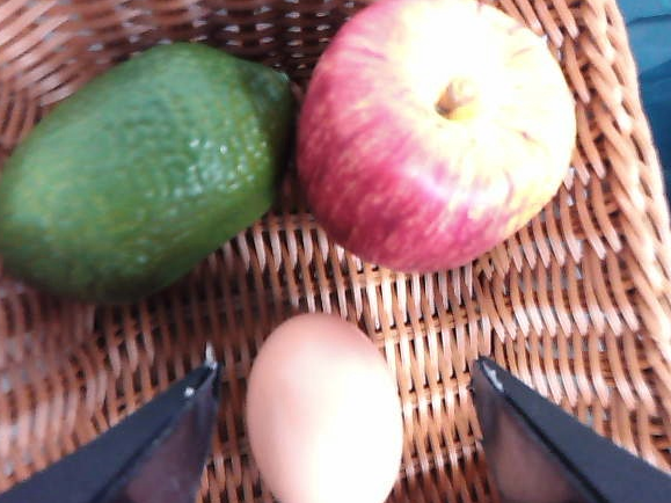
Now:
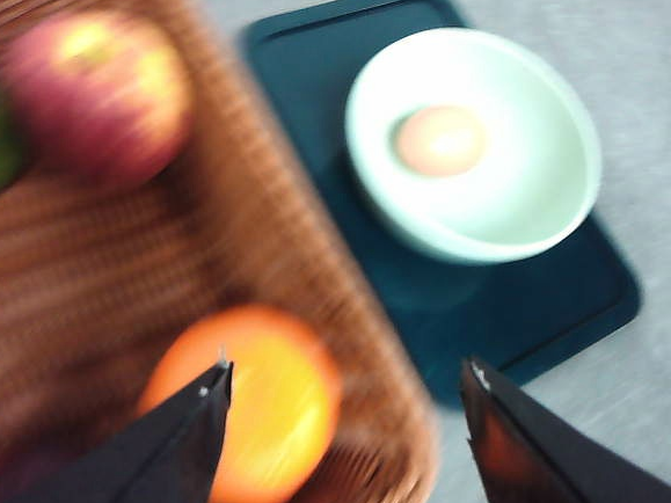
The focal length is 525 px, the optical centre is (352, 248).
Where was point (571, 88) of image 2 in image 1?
out of view
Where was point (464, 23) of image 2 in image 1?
out of view
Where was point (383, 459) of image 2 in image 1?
out of view
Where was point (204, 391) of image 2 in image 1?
on the gripper
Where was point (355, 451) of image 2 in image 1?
out of view
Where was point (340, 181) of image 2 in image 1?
hidden
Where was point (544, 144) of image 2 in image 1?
out of view
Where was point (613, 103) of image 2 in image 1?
out of view
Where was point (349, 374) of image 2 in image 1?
out of view
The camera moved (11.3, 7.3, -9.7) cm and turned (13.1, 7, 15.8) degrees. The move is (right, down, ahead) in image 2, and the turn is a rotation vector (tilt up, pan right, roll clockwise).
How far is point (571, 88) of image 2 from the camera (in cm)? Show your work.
Same point in image 1: out of view, so can't triangulate
Depth ~ 39.7 cm
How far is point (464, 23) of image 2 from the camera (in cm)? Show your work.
Same point in image 1: out of view, so can't triangulate
Depth ~ 38.5 cm
